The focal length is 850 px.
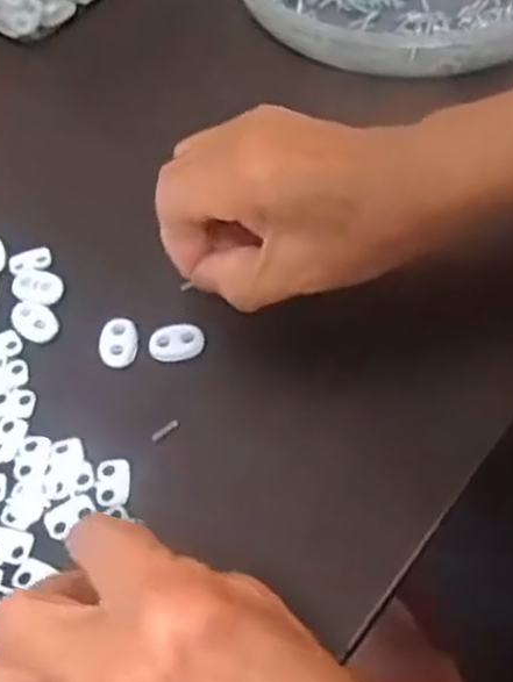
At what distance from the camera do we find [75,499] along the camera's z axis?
1.070 ft

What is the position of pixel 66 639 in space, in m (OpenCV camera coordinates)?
(-0.052, 0.083, 0.238)

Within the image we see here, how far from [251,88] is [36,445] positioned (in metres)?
0.23

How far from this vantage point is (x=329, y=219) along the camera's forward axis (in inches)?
11.90

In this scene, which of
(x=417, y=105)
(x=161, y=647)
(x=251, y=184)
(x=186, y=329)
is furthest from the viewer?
(x=417, y=105)

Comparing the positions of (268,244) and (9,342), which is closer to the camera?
(268,244)

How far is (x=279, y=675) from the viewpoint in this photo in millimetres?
230

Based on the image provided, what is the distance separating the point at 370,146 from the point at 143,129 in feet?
0.63

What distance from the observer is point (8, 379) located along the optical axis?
35.8 cm

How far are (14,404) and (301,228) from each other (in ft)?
0.46

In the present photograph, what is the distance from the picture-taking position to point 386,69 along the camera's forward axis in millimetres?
430

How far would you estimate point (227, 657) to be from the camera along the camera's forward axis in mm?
224

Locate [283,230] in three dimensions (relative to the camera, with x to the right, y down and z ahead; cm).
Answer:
(1.0, -4.0, 30.6)

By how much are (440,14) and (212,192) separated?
220 millimetres

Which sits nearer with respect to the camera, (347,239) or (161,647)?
(161,647)

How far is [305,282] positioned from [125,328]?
3.48 inches

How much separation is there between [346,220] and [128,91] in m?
0.22

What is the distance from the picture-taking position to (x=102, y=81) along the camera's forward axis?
0.47 m

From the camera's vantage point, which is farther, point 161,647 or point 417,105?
point 417,105

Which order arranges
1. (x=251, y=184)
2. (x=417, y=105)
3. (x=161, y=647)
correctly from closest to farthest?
(x=161, y=647) → (x=251, y=184) → (x=417, y=105)

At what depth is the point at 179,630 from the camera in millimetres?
223

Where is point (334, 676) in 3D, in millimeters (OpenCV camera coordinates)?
(22, 97, 242)

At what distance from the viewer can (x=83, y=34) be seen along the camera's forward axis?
48.4 centimetres
